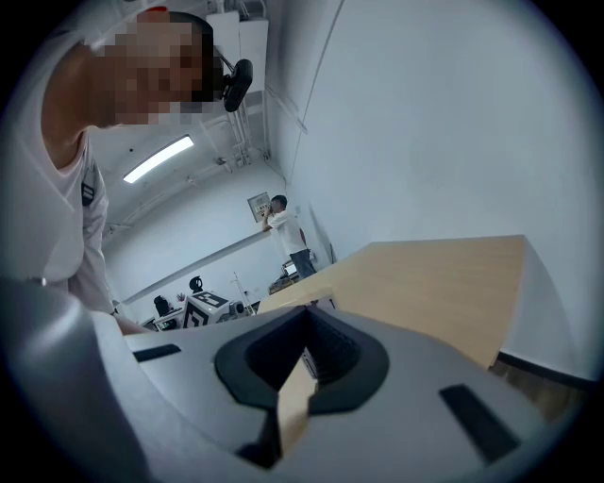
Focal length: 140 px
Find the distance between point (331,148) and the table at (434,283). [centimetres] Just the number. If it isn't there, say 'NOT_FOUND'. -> 115.5
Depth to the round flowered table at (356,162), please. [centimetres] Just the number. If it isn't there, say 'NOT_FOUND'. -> NOT_FOUND
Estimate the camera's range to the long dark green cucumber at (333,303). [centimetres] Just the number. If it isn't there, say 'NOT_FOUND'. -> NOT_FOUND
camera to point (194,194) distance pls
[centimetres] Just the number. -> 258.9
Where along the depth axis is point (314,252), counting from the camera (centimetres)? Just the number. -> 305.0
